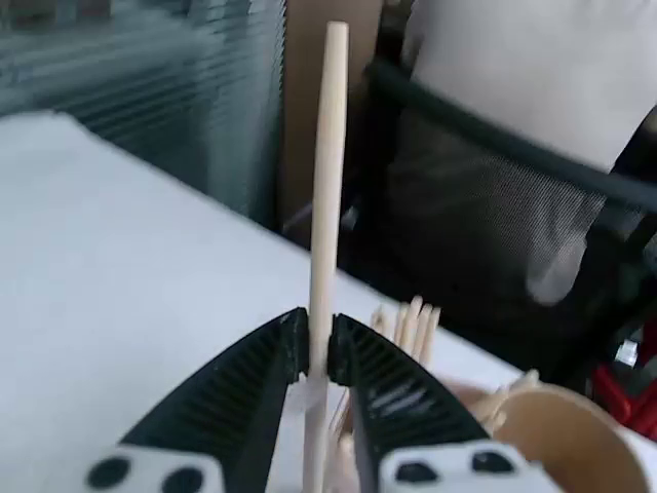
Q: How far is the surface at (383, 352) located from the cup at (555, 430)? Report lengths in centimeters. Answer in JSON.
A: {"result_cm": 20.0}
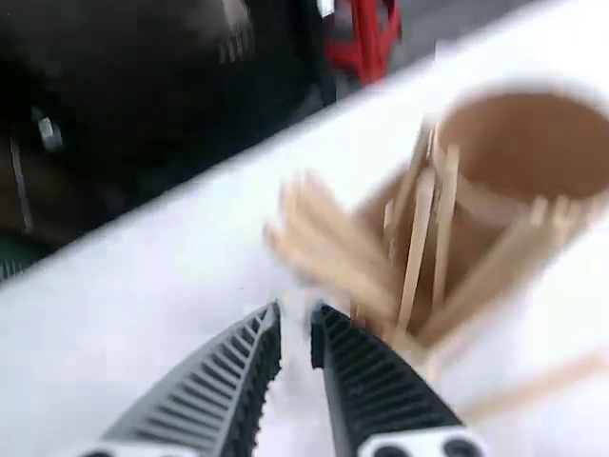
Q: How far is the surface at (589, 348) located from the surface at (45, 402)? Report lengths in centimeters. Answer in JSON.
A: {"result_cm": 39.6}
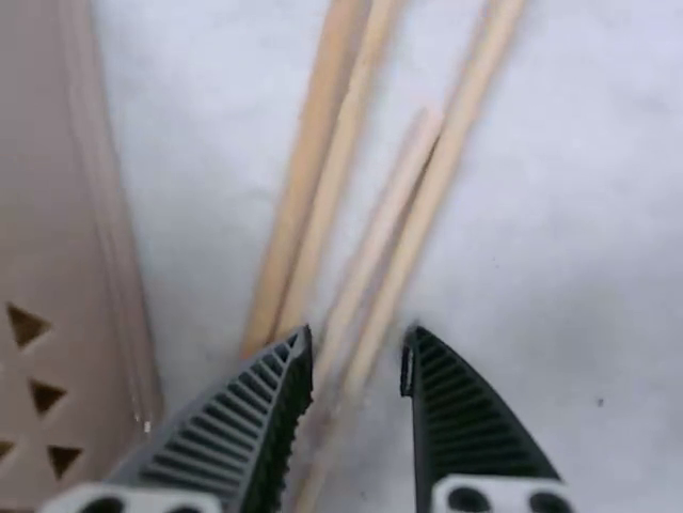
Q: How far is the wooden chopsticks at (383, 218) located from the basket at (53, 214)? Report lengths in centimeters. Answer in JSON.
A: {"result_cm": 7.2}
